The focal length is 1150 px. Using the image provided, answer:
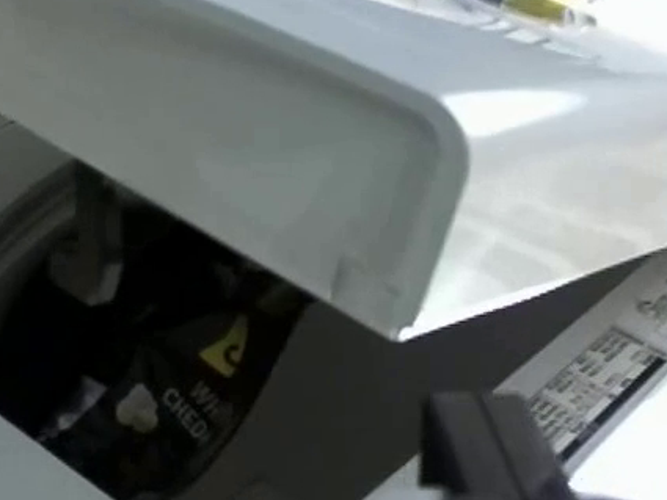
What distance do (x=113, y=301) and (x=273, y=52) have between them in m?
0.34

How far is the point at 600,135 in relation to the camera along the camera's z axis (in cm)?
20.6

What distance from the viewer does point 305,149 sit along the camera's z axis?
17.6 cm

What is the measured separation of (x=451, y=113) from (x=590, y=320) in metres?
0.25

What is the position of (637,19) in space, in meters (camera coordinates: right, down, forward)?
(0.169, -0.128, 0.669)

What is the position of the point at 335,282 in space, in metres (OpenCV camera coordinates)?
(0.000, 0.005, 0.180)

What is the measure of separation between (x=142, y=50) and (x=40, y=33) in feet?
0.08

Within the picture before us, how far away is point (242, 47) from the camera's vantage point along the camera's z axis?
17.8cm

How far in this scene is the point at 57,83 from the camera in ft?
0.67

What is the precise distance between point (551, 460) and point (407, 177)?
0.05 m

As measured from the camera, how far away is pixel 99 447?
0.48m

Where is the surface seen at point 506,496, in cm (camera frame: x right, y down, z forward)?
(2.0, 2.9, 13.4)

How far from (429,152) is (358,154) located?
1.2 cm

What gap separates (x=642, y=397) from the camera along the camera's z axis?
36.8cm

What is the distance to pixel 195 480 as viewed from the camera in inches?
22.62

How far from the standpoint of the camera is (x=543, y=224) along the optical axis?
20.0cm

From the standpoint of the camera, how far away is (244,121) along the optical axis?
0.18 metres
